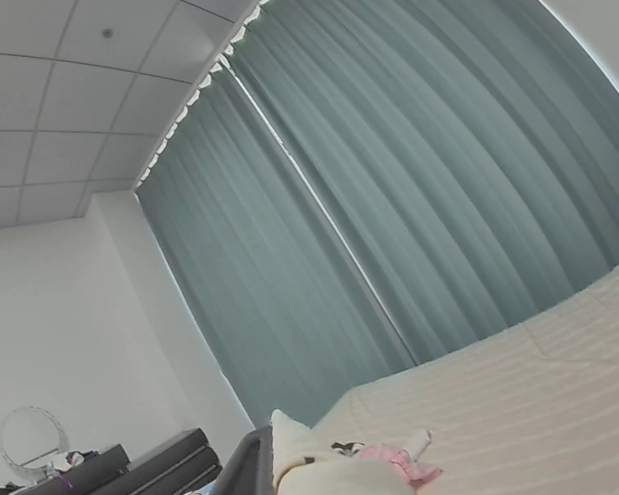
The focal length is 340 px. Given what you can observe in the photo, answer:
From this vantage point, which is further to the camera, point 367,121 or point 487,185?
point 367,121

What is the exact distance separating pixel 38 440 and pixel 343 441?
2272 mm

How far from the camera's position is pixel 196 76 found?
8.006ft

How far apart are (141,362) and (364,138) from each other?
2611 millimetres

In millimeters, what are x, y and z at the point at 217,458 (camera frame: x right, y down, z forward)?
(-713, 1722, 2399)

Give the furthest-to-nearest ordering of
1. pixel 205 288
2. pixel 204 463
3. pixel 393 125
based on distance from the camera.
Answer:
pixel 205 288
pixel 204 463
pixel 393 125

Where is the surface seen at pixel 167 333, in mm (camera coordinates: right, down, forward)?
(-1220, 750, 2708)

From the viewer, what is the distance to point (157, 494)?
190.6 centimetres

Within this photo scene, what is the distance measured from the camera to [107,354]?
2539 mm

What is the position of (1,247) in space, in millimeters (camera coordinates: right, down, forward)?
(-2711, -14, 2269)

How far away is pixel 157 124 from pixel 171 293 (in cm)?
153.9

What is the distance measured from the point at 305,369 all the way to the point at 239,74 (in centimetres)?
221.7

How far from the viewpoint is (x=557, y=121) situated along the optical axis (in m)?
1.377

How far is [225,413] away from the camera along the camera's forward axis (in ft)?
8.825

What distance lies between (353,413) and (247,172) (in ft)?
5.667

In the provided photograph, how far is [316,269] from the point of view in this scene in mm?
2206

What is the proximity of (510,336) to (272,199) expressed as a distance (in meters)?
1.647

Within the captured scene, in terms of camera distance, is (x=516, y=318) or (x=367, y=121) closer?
(x=516, y=318)

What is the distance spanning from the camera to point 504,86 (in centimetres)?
147.3

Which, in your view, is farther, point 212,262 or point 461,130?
point 212,262

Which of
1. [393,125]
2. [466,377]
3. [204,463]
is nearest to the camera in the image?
[466,377]

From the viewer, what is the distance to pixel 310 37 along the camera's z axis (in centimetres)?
195.7

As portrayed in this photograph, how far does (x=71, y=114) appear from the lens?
1.961 m
